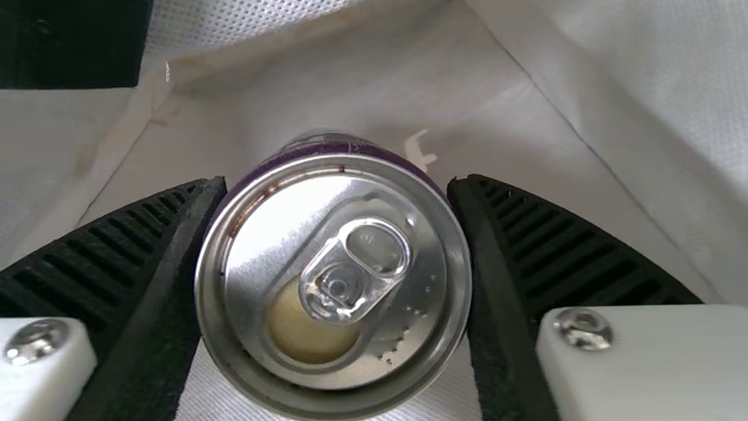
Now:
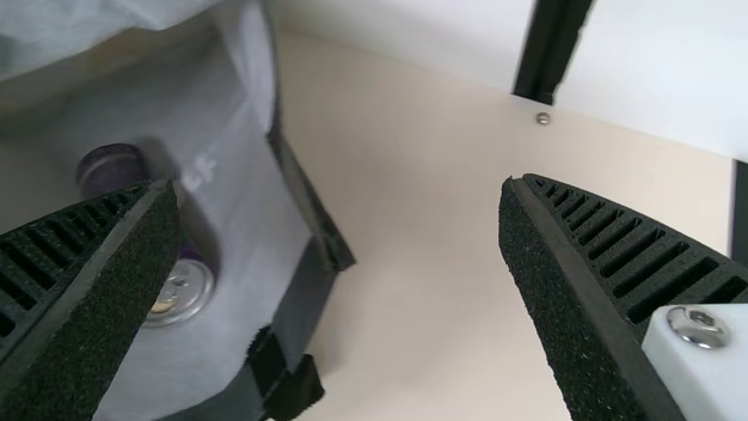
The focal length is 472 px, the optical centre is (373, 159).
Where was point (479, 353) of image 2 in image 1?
out of view
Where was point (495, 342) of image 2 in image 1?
out of view
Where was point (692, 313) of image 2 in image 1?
on the gripper
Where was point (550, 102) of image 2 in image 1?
out of view
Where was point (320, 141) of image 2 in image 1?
[573, 162]
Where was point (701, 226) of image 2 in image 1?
out of view
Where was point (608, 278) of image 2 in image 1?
on the gripper
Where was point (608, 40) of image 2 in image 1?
out of view
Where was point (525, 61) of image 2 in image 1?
out of view
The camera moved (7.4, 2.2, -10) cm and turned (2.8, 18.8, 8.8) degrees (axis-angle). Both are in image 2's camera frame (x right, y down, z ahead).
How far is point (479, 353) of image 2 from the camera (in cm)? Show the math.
Match in image 1: out of view, so can't triangulate
Depth ≈ 32.6 cm
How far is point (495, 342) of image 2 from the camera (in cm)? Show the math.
Match in image 1: out of view, so can't triangulate
Depth ≈ 33.0 cm
